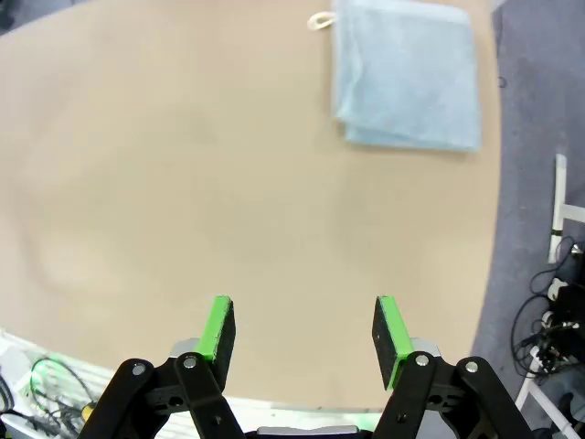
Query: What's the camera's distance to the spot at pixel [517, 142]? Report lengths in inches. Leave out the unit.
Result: 46.0
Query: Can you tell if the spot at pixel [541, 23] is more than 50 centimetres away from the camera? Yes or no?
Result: yes
